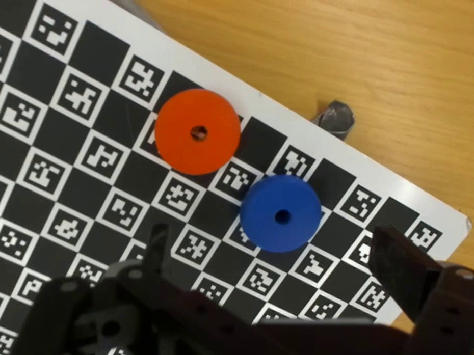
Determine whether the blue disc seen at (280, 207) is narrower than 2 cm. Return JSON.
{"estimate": false}
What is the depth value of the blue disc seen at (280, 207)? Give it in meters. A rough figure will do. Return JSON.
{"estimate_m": 0.17}
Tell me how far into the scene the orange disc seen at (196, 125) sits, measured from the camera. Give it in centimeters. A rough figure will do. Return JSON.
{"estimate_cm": 16}
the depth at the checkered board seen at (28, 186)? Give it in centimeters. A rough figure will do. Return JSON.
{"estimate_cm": 17}
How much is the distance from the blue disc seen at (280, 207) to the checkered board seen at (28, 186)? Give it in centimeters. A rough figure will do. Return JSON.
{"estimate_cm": 12}
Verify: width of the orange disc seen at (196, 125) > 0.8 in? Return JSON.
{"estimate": true}
